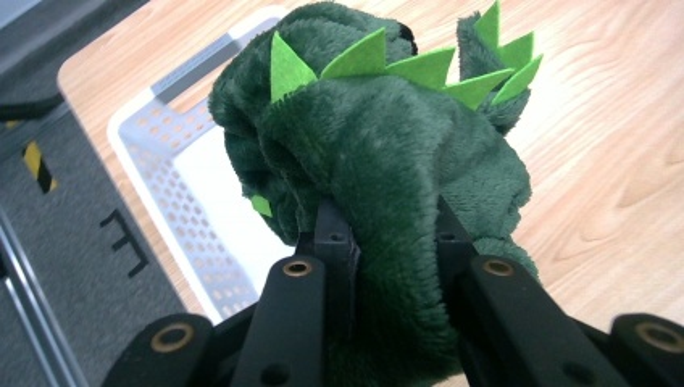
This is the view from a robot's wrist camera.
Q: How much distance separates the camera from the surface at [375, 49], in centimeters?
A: 8.1 cm.
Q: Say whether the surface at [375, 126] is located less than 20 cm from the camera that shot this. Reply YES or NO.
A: YES.
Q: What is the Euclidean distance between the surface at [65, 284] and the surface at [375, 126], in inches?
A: 47.3 in.
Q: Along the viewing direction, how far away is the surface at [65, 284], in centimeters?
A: 95.8 cm.
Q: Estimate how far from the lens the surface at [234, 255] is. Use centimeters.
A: 31.1 cm.
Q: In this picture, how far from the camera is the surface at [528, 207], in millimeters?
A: 295 mm.
